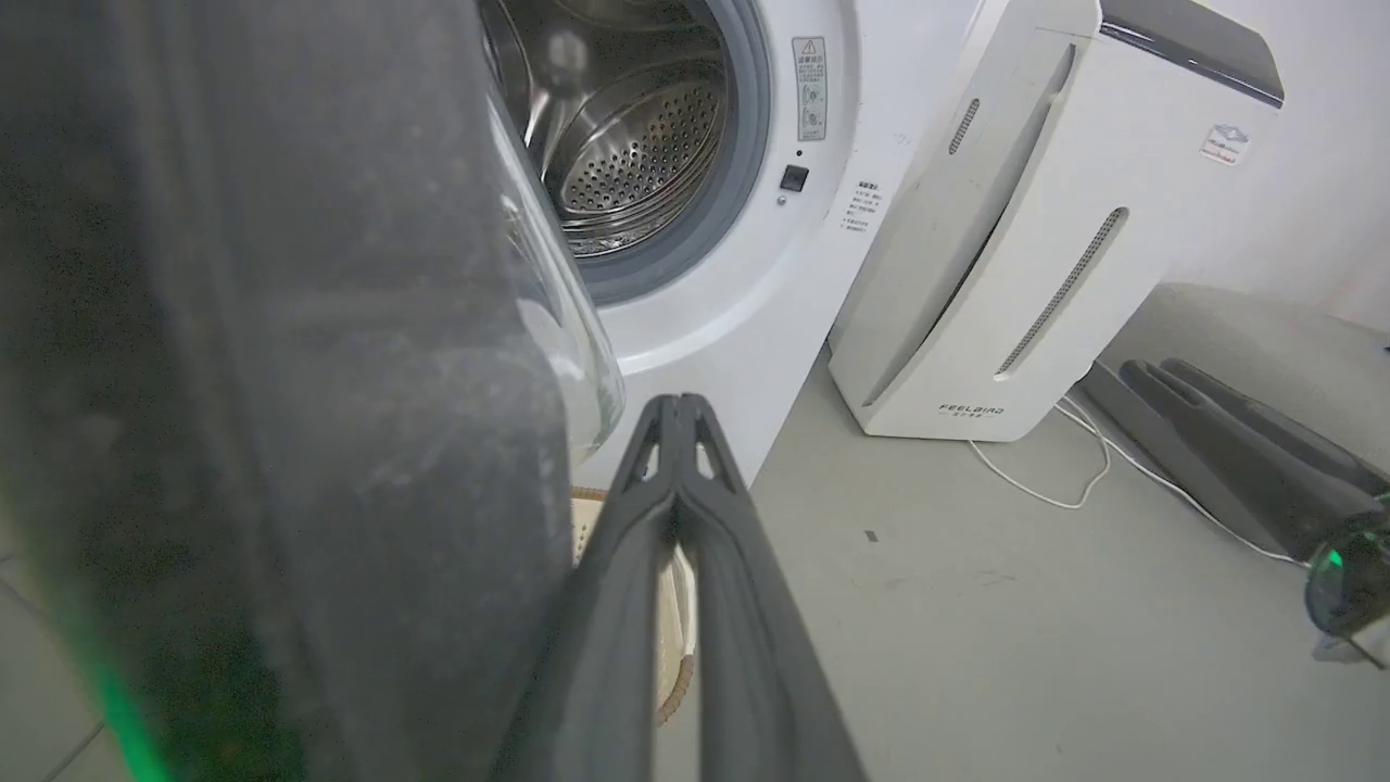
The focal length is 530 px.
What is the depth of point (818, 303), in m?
0.55
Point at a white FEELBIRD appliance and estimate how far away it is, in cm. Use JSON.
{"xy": [1032, 240], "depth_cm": 72.1}
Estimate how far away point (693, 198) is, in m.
0.50
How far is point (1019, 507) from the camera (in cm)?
93.2
